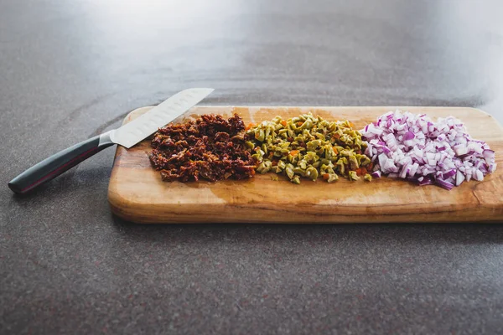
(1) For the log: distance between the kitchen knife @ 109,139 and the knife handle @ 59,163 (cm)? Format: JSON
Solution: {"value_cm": 6.4}
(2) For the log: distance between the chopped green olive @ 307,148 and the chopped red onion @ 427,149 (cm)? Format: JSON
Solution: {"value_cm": 13.8}
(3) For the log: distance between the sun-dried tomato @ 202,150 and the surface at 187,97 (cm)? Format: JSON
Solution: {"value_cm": 11.0}
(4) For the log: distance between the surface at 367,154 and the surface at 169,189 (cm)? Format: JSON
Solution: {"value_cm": 23.4}
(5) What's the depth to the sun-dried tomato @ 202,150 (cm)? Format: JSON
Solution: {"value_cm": 81.4}
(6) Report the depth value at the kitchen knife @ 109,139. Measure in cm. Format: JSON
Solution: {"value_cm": 82.8}
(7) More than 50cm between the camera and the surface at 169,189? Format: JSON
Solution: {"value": true}
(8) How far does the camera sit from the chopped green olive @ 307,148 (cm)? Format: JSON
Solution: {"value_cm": 82.2}
